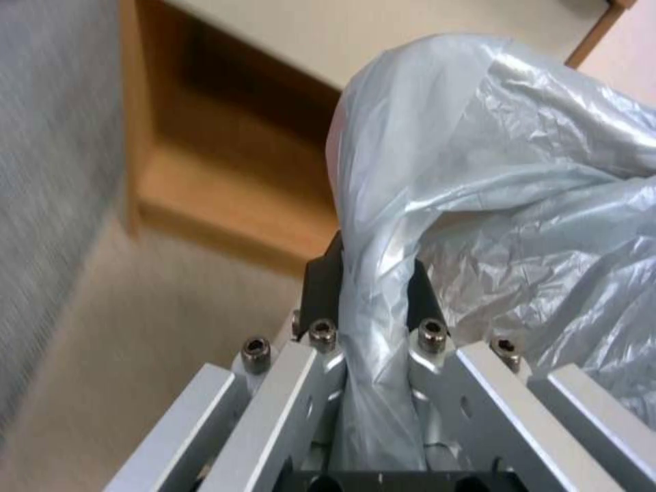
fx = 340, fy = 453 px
The distance from the camera to the spot at pixel (181, 432) is 7 cm.
In camera coordinates, the spot at pixel (48, 318) has a depth of 37 cm.
The spot at pixel (167, 25) appears at a camera distance of 38 cm.
The spot at pixel (549, 31) sits 27 cm from the camera.
The spot at pixel (167, 25) and the spot at pixel (26, 468) sit about 37 cm from each other.
As far as I can tell, the spot at pixel (37, 148) is 45 cm from the camera.
The spot at pixel (575, 121) has a depth from the camera of 13 cm.
